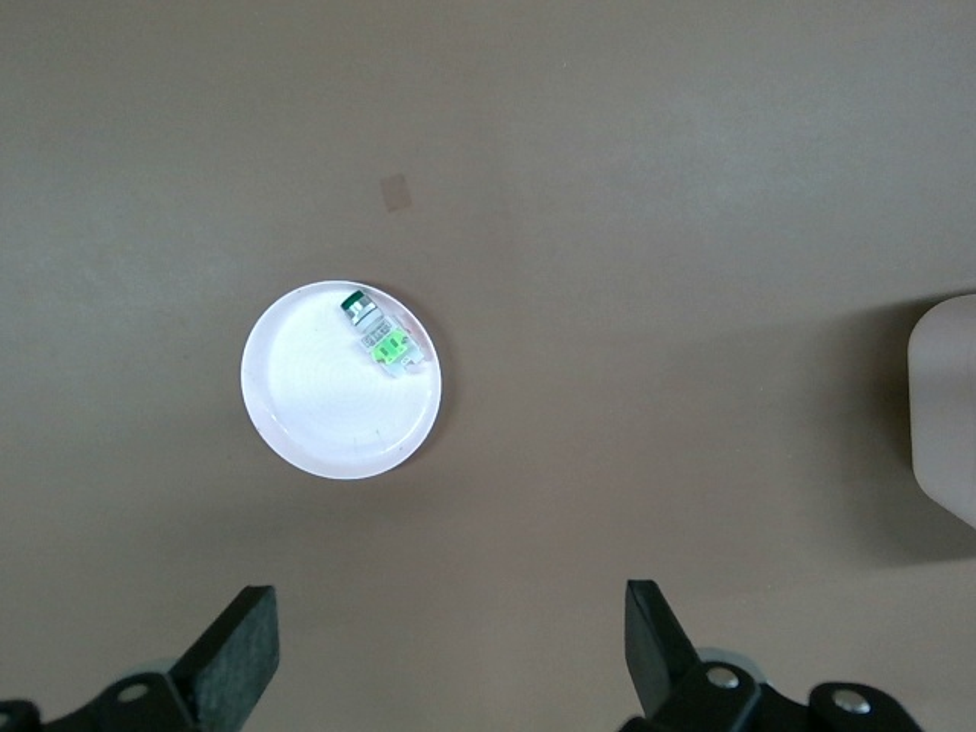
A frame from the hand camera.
Question: Can you tell whether the plate is broader than 0.1m? Reply YES or NO.
Answer: YES

Question: From where this photo was taken, how far away is the plate?
Answer: 0.56m

